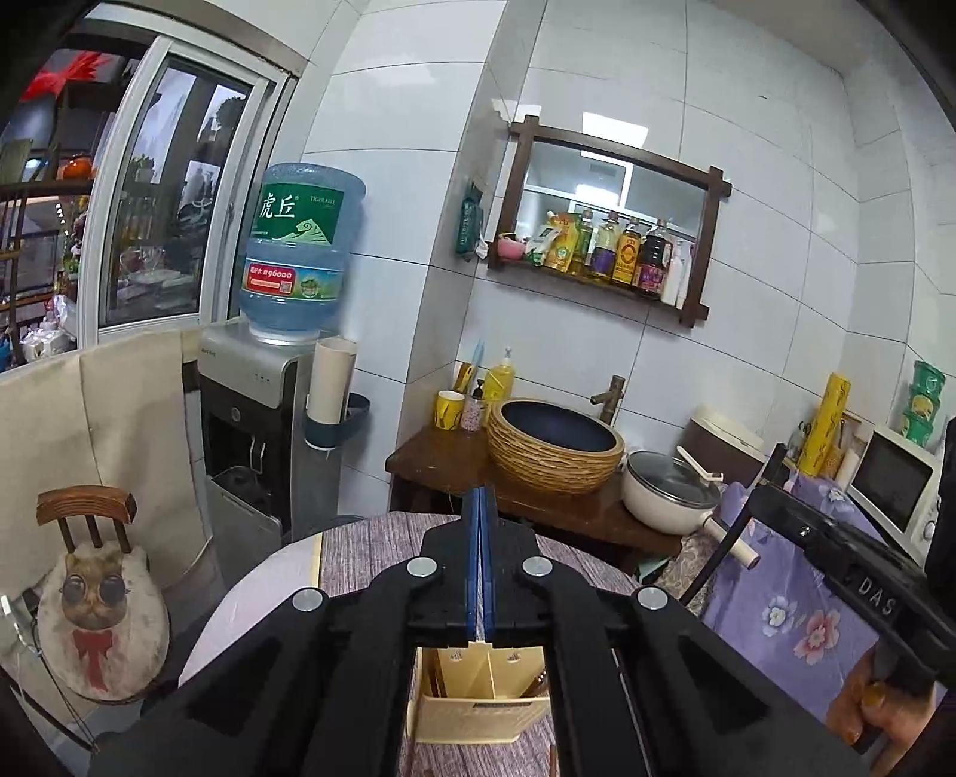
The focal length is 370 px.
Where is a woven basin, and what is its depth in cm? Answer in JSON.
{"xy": [549, 446], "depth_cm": 82.8}
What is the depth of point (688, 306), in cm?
99.5
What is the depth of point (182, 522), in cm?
74.6
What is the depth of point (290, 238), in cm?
63.2
